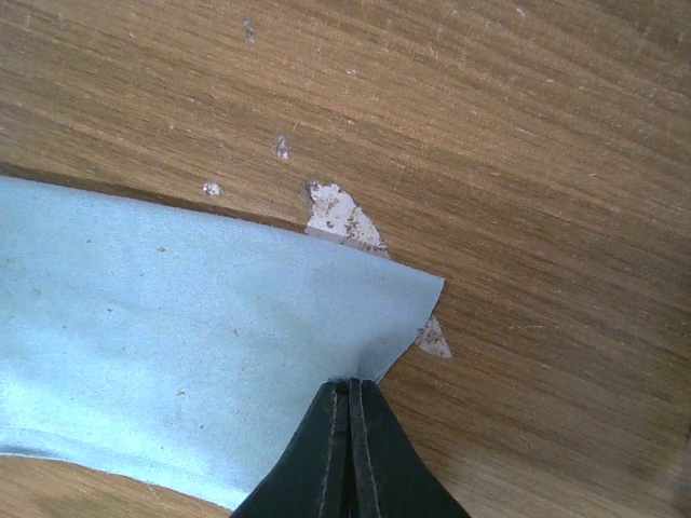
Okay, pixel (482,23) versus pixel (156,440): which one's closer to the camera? pixel (482,23)
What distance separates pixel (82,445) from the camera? 4.2 inches
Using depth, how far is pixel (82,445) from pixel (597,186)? 5.3 inches
